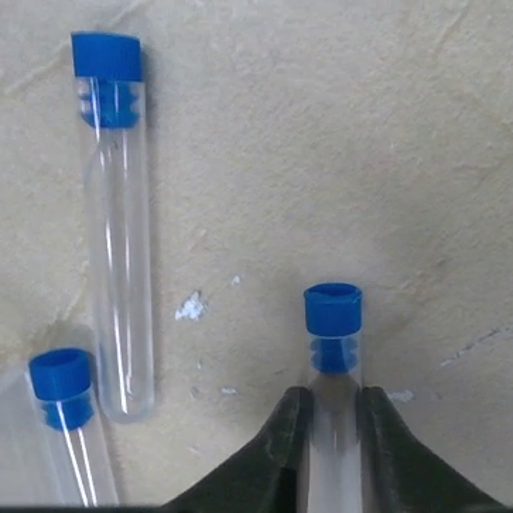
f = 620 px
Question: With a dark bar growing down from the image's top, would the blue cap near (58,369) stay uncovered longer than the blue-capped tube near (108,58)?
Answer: yes

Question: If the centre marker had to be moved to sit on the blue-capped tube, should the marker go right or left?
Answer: left

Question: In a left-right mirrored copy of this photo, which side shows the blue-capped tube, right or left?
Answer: right

